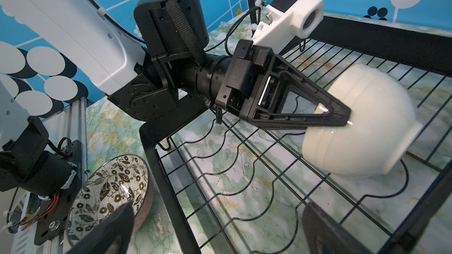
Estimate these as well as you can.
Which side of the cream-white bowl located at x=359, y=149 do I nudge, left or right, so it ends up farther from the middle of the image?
Left
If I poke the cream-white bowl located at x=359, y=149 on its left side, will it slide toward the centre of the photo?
No
